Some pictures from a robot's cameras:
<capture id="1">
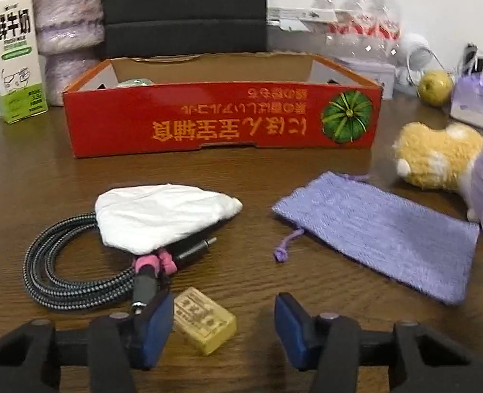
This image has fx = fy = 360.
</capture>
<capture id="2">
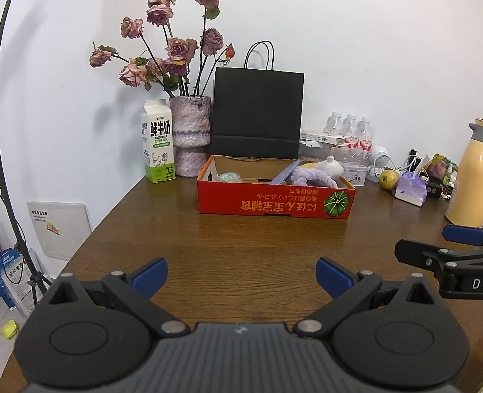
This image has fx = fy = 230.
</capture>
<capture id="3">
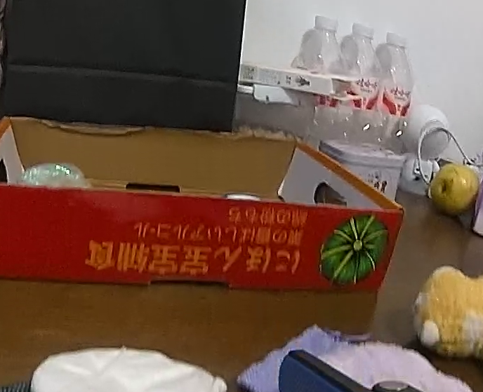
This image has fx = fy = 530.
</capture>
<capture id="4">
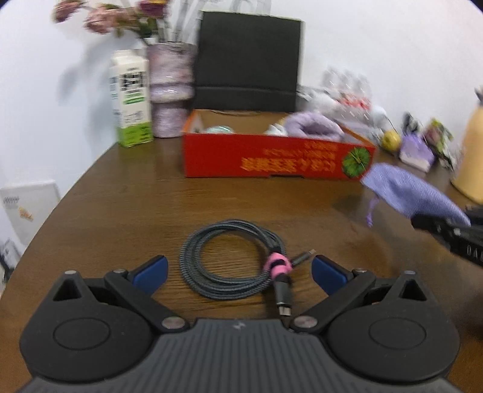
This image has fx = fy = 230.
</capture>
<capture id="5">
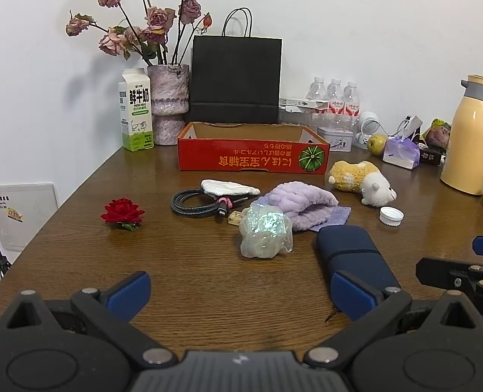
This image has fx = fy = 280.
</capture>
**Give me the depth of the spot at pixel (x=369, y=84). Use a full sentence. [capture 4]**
The distance from the camera to the spot at pixel (x=369, y=84) is 630 millimeters.

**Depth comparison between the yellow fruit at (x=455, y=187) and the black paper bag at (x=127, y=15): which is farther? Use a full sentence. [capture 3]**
Of the yellow fruit at (x=455, y=187) and the black paper bag at (x=127, y=15), the more remote from the camera is the yellow fruit.

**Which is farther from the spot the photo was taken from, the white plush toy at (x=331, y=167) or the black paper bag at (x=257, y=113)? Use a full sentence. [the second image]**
From the camera's viewpoint, the farther of the white plush toy at (x=331, y=167) and the black paper bag at (x=257, y=113) is the black paper bag.

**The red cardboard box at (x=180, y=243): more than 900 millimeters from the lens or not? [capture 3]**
No

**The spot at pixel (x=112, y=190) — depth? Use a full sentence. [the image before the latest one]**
The depth of the spot at pixel (x=112, y=190) is 307 millimeters.

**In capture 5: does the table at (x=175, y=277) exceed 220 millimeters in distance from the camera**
Yes

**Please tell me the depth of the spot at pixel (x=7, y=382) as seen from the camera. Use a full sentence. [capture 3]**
The spot at pixel (x=7, y=382) appears at a camera distance of 239 millimeters.

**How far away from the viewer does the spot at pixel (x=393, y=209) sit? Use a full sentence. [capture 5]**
Seen from the camera, the spot at pixel (x=393, y=209) lies at a depth of 432 millimeters.

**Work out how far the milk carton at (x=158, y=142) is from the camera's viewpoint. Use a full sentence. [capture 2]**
The distance between the camera and the milk carton at (x=158, y=142) comes out to 608 millimeters.

